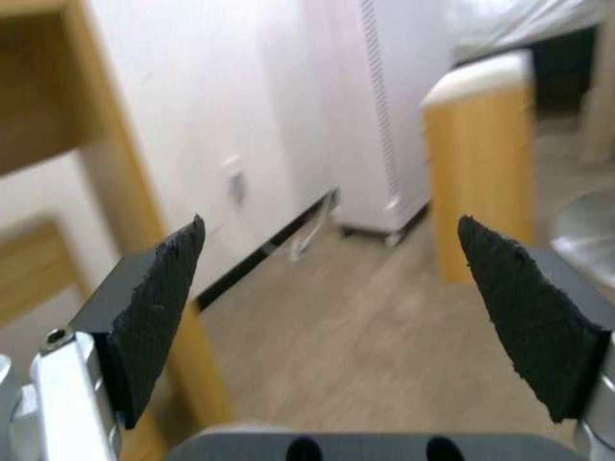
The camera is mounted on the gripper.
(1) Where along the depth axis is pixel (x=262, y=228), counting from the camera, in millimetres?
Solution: 1466mm
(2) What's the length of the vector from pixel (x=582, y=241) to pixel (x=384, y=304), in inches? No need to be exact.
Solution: 22in
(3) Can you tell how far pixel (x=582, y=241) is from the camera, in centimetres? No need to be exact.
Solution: 88cm
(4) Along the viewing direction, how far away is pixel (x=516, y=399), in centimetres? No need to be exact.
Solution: 61cm
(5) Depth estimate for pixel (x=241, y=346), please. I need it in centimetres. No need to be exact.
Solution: 104cm
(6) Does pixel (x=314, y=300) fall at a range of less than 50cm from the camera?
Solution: no
